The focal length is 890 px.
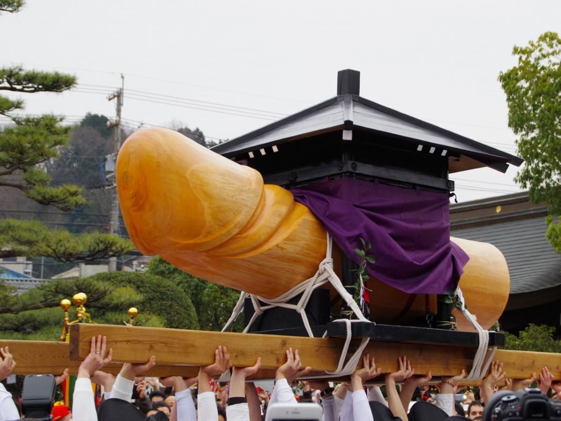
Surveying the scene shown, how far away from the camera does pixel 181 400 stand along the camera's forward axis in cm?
463

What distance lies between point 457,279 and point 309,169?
3.97 feet

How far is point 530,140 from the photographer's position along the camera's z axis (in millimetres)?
12719

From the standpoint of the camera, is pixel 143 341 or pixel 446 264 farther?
pixel 446 264

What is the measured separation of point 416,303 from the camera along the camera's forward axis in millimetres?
5817

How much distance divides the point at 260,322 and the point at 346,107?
55.8 inches

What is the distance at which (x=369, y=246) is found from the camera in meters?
5.18

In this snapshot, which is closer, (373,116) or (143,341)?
(143,341)

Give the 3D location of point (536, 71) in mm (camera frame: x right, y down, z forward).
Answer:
(3739, -2034, 12847)

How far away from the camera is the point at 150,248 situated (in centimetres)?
485

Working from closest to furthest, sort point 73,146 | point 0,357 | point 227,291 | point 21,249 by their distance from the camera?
point 0,357, point 21,249, point 227,291, point 73,146

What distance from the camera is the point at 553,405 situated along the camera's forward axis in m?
2.93

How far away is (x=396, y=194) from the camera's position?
5.51m

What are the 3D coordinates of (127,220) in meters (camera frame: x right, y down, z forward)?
(-0.81, 0.05, 4.72)

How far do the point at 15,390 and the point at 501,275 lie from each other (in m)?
10.1

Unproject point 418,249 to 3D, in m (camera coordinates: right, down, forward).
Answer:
(0.87, 0.25, 5.56)

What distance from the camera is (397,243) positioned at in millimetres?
5406

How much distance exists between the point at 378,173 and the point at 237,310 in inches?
49.6

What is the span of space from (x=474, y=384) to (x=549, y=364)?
0.53 metres

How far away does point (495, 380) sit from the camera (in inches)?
223

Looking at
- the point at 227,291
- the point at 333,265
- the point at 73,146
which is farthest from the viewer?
the point at 73,146

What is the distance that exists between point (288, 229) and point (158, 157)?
0.88 metres

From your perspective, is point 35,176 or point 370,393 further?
point 35,176
